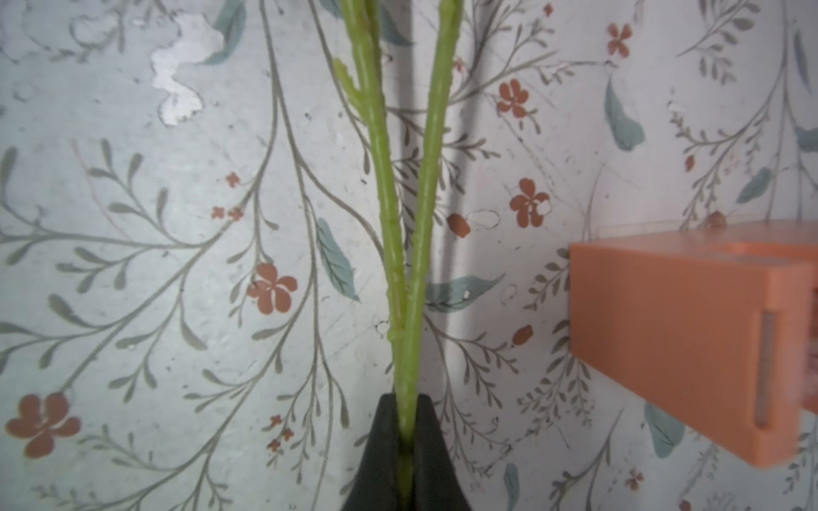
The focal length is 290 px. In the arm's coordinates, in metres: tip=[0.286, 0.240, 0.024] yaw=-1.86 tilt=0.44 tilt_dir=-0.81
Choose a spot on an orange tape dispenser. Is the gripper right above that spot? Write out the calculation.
Orange tape dispenser: at (690, 335)
Spot straight below the gripper: (401, 392)
Offset right in the picture ~ 0.067 m
Offset up in the picture ~ 0.032 m
Picture right, in the arm's axes = (cos(yaw), sin(yaw)) = (cos(-1.86), sin(-1.86)) = (-0.285, -0.958)
Picture up, in the arm's axes = (-sin(yaw), cos(yaw)) = (0.958, -0.285)
Move = offset right * picture right + offset up * picture up = 0.067 * (-0.285, -0.958) + 0.032 * (0.958, -0.285) = (0.012, -0.073) m
Target = tip + move = (0.286, 0.240) + (0.012, -0.073) = (0.298, 0.167) m
Length of the move = sqrt(0.012**2 + (-0.073)**2) = 0.074 m
Lined up (within 0.02 m)? 0.074 >= 0.02, so no
